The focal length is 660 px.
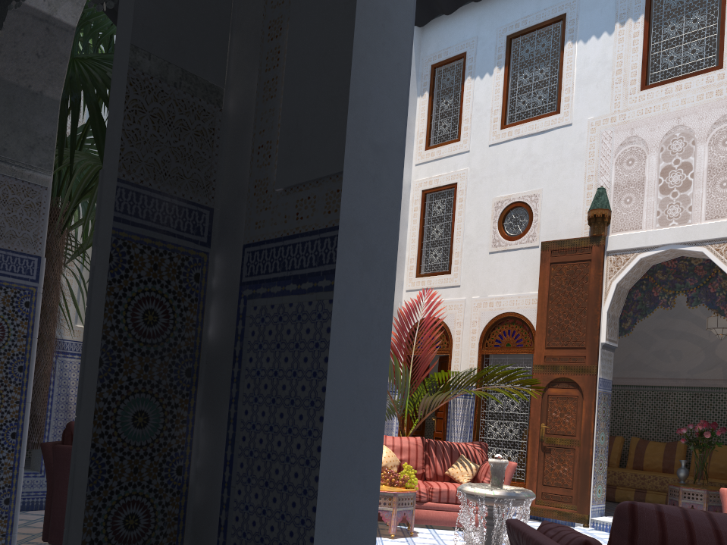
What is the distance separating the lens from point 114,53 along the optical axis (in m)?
1.51

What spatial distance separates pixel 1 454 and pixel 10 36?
140cm

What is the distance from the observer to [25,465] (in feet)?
20.3

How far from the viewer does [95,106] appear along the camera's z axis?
2.75 meters

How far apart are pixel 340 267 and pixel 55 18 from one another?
1.89m

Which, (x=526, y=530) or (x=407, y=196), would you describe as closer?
(x=526, y=530)

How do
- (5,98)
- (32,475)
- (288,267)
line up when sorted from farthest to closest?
(32,475), (5,98), (288,267)

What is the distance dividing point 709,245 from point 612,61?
6.47ft

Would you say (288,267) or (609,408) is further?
(609,408)

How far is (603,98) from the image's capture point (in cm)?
624

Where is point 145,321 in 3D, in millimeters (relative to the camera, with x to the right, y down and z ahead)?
(-490, 111, 1493)

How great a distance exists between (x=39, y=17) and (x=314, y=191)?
1.57 metres

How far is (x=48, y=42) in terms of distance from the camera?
244cm

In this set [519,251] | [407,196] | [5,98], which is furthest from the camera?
[407,196]

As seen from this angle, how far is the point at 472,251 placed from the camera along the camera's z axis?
686cm

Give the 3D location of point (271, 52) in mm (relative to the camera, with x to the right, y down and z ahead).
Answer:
(-209, -492, 1610)

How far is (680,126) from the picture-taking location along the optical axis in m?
5.68

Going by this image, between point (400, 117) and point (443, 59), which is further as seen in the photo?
point (443, 59)

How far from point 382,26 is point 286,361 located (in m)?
0.65

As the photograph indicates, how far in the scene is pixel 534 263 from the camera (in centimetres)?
633

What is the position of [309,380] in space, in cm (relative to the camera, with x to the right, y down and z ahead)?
(-11, 21, 130)

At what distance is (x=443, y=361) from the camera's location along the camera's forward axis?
22.8ft

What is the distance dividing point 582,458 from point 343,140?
489 cm
